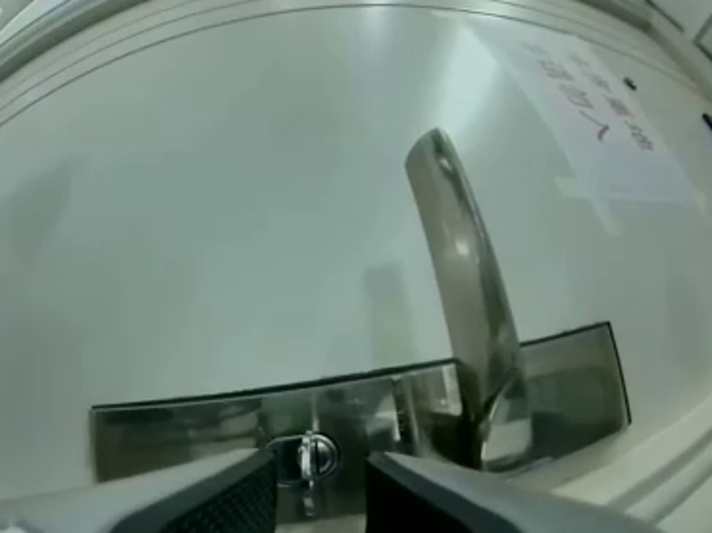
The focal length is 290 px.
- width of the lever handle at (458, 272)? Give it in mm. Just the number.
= 23
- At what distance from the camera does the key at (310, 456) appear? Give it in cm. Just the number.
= 12.5
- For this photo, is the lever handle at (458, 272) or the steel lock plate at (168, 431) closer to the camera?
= lever handle
